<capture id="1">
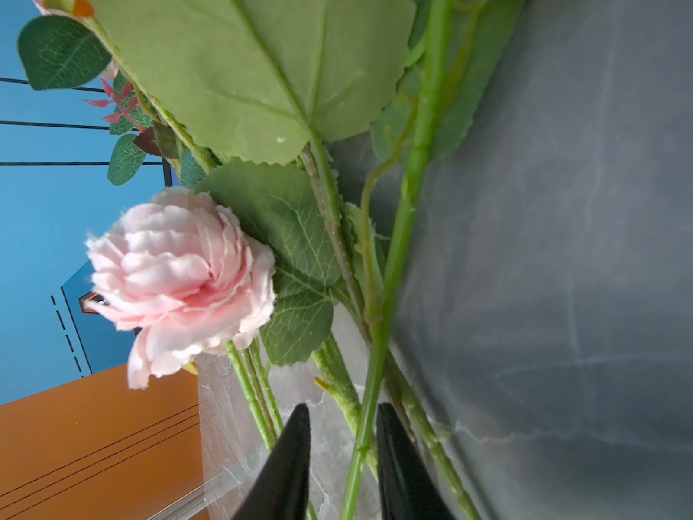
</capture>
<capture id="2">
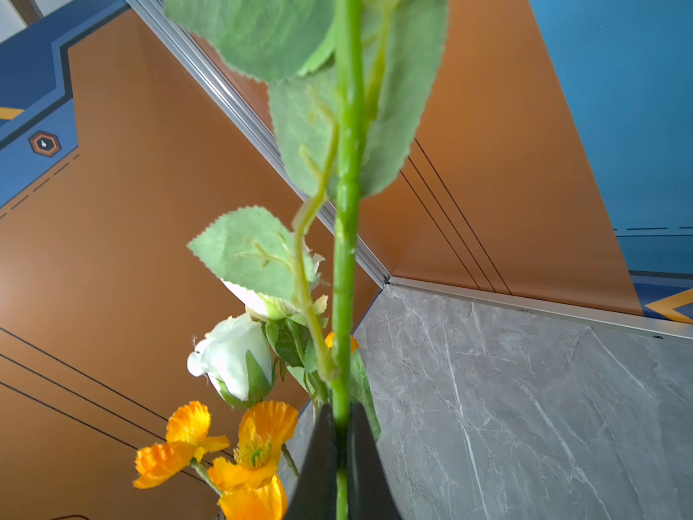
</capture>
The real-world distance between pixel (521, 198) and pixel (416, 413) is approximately 16.0 inches.
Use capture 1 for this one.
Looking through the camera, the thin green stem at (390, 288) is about 3.5 inches away.
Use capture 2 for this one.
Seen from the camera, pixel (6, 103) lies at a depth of 20.6 inches.
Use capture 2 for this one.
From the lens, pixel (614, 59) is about 10.3 inches away.
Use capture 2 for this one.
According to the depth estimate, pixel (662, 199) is 12.7 inches from the camera.
